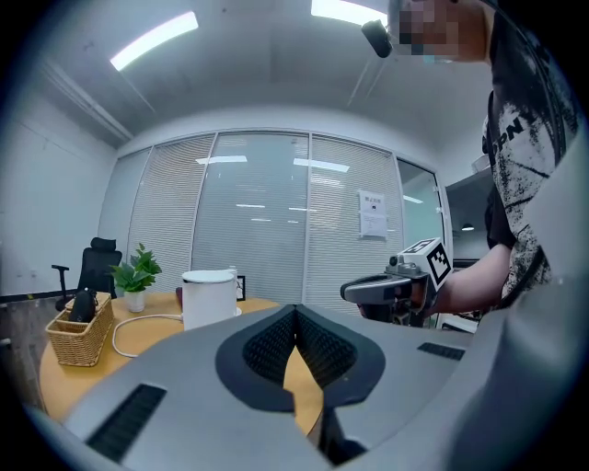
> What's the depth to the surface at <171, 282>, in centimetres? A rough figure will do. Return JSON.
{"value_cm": 114}
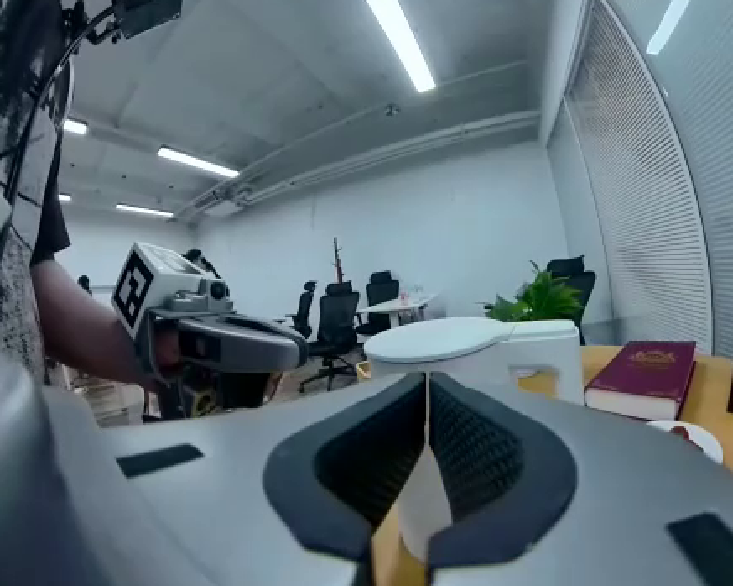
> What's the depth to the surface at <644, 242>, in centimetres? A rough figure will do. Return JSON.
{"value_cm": 82}
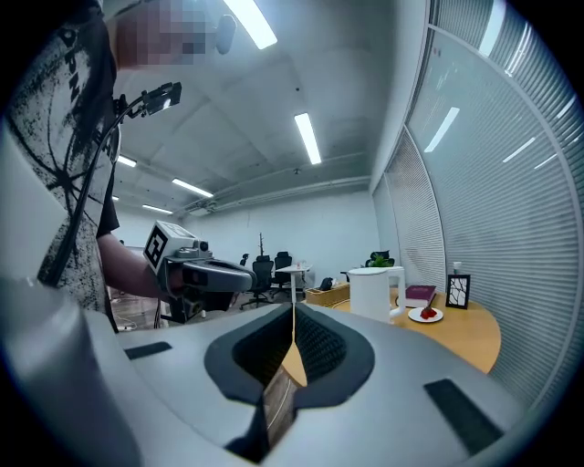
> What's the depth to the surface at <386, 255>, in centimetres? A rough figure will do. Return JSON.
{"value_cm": 196}
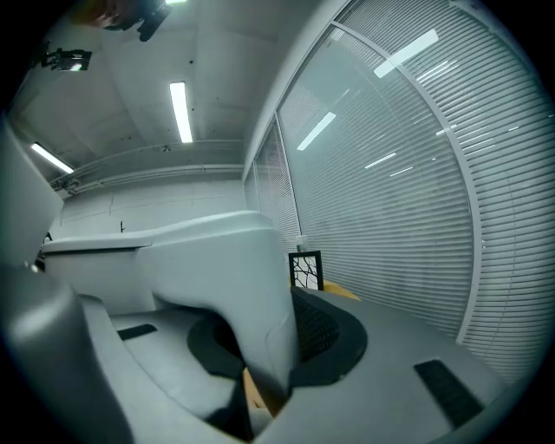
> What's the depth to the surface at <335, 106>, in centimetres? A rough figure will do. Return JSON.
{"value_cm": 62}
